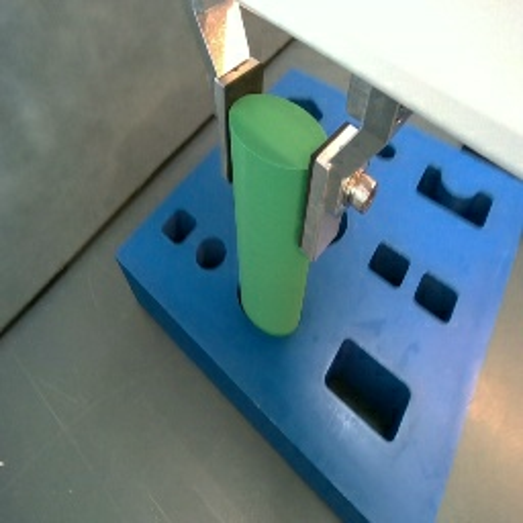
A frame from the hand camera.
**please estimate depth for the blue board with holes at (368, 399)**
22.1 cm.

